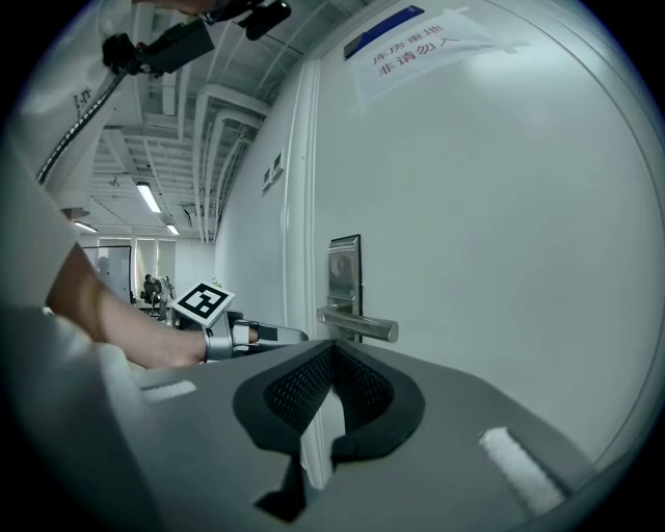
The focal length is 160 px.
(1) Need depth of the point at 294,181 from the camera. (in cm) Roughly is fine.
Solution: around 38 cm
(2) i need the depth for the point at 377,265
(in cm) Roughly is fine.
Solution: around 23 cm
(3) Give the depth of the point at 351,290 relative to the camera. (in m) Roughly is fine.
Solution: around 0.25 m
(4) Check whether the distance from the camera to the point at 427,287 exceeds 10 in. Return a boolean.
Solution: false
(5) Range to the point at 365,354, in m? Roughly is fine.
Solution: around 0.09 m
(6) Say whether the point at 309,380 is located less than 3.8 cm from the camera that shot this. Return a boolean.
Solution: false
